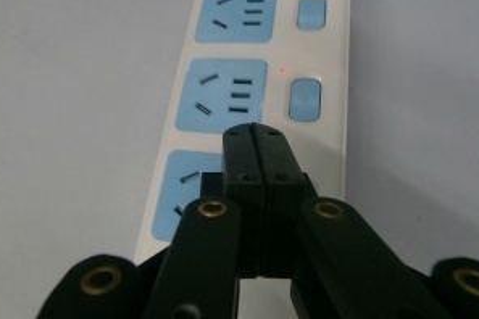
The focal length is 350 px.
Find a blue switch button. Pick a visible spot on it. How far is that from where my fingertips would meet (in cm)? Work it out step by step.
Where the fingertips would meet: pixel (241, 145), depth ≈ 11.2 cm
Blue switch button: pixel (305, 87), depth ≈ 13.5 cm
Ahead = object depth - fingertip depth = 13.5 - 11.2 = 2.3 cm
Right of the fingertips ≈ 2.6 cm
Down from the fingertips ≈ -2.1 cm
Straight-line distance = √(ahead² + right² + down²) = √(2.3² + 2.6² + (-2.1)²) = 4.1 cm
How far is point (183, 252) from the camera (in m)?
0.059
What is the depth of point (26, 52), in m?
0.216
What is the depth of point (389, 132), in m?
0.151
